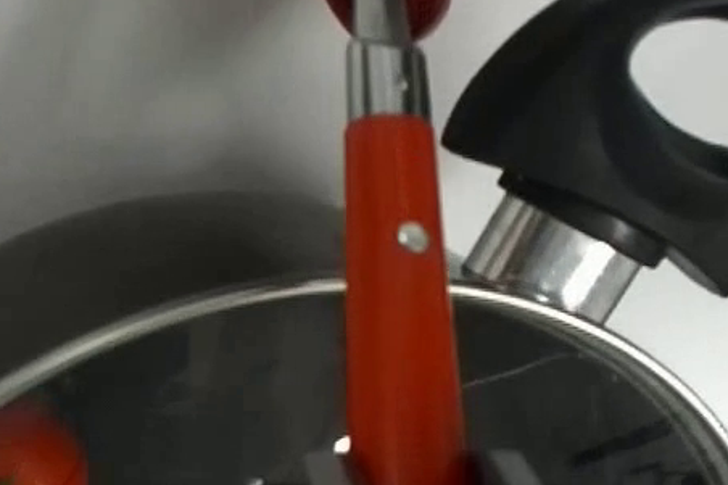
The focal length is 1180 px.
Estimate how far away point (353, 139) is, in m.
0.185
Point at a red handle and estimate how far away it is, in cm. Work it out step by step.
Pixel: (403, 387)
Opposite edges: (348, 409), (459, 398)
Size in the image = √((459 - 348)² + (409 - 398)²) = 112 px
True size ≈ 1.6 cm
Depth = focal length · true size / size in the image = 1180 · 1.6 / 112 = 16.9 cm
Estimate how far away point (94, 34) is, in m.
0.289
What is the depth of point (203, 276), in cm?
23.6
